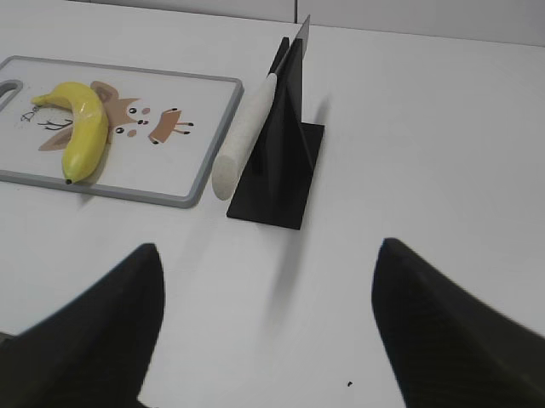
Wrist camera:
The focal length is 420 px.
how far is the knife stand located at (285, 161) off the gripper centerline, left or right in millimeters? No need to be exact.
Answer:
22 mm to the right
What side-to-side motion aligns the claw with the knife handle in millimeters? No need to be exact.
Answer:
16 mm to the left
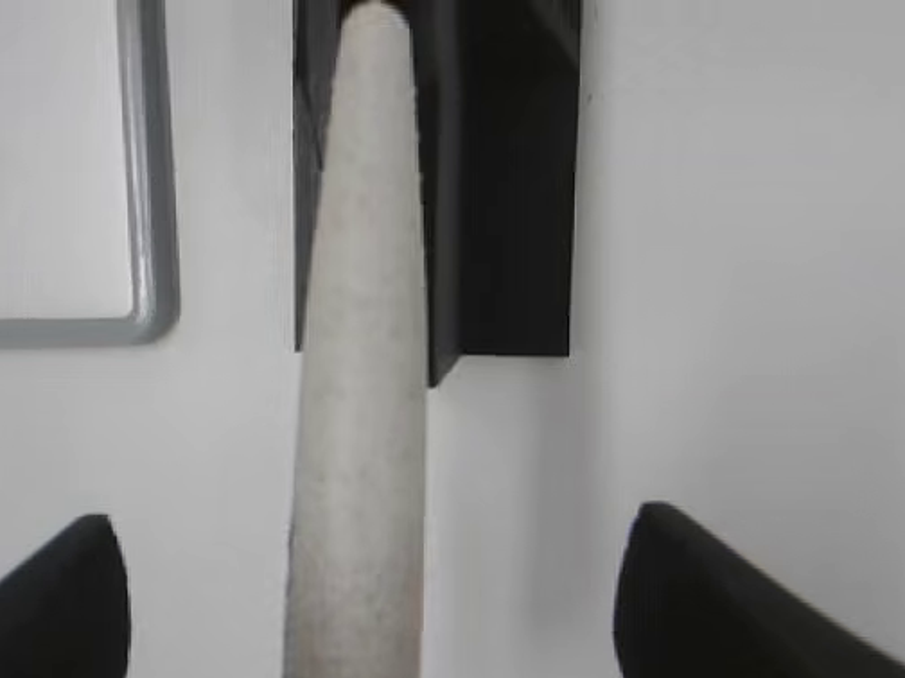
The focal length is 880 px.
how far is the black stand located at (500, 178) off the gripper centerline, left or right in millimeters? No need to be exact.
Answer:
36 mm to the right
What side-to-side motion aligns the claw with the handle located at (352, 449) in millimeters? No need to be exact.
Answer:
3 mm to the left
